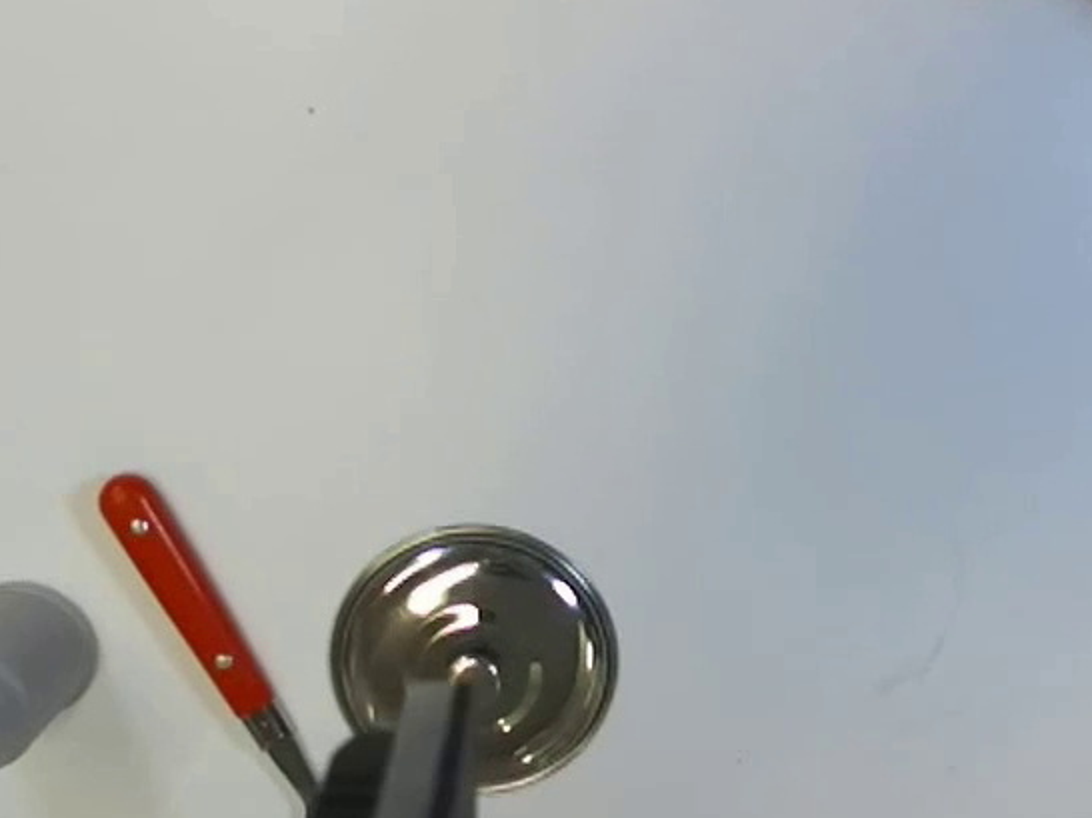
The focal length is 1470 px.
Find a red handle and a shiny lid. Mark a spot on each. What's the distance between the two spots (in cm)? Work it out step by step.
Red handle: pixel (135, 507), depth ≈ 46.3 cm
Shiny lid: pixel (473, 607), depth ≈ 47.2 cm
Difference in the image plane ≈ 11.0 cm
Depth difference = 47.2 - 46.3 = 0.9 cm
Distance = √(difference in the image plane² + depth difference²) = √(11.0² + 0.9²) = 11.0 cm
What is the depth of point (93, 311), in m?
0.45
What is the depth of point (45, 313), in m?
0.45
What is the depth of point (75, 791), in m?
0.50
